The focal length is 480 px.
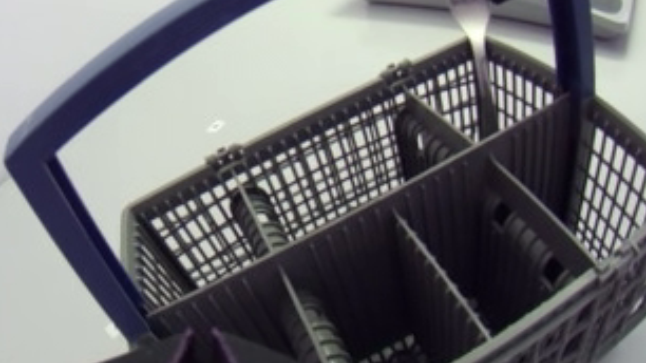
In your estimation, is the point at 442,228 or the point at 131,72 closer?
the point at 131,72

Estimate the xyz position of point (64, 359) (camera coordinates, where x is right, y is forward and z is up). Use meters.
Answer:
(-0.193, 0.307, -0.137)

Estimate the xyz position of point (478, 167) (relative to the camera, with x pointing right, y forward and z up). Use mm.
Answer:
(67, 200, 7)

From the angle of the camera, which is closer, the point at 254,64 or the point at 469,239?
the point at 469,239

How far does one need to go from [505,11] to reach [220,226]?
41.5 centimetres

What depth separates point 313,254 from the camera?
0.632 feet

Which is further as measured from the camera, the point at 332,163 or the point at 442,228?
the point at 332,163

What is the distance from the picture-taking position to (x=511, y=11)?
476 millimetres

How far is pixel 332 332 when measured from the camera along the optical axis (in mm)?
179

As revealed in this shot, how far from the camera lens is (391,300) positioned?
0.729ft

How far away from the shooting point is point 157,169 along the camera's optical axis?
45.5cm

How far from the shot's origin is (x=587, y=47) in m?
0.184

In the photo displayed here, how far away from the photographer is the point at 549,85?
21.9 centimetres

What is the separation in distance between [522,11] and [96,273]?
48.8 centimetres

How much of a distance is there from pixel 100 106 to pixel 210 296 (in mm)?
93

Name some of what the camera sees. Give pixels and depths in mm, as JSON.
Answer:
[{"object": "basket", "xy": [433, 279], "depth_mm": 182}]

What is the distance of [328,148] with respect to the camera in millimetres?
247
